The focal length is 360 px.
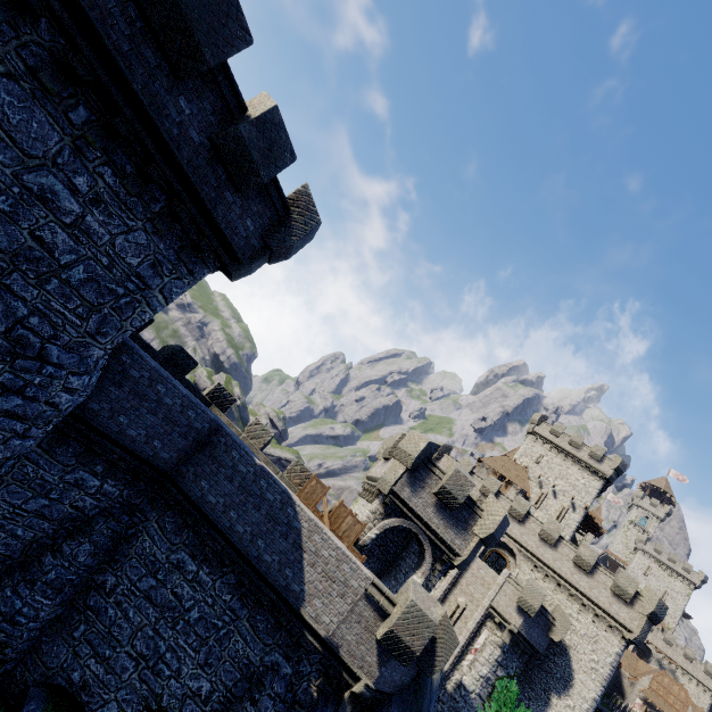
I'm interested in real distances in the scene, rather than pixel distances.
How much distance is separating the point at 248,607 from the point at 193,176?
1431 centimetres

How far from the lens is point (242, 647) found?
515 inches

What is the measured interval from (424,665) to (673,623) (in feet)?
294

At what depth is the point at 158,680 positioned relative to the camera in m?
12.5

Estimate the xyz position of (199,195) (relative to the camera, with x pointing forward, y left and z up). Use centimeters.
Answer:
(887, 380, 391)

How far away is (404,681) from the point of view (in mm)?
14622

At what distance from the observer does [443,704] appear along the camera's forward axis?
25364mm

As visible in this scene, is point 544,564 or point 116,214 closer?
point 116,214

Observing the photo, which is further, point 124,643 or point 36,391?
point 124,643

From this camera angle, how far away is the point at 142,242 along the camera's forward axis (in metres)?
8.97

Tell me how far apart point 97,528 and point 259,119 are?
46.6 feet

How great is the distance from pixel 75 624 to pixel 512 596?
27.6 metres

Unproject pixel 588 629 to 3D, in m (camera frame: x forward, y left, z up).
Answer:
(28.65, -18.36, -21.57)

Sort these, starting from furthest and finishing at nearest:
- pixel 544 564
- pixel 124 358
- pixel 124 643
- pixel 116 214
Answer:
pixel 544 564 > pixel 124 643 > pixel 124 358 > pixel 116 214

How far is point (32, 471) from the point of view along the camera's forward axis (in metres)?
11.6

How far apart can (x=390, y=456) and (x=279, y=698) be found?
11.7 m

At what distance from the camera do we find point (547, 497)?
4536cm

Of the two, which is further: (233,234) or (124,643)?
(124,643)

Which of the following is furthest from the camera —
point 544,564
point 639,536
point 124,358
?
point 639,536

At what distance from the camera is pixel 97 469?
1268 cm

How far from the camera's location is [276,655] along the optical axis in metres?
13.1

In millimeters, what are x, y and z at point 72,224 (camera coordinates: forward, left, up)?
(7861, 6098, 2826)

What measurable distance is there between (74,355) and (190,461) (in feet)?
21.3
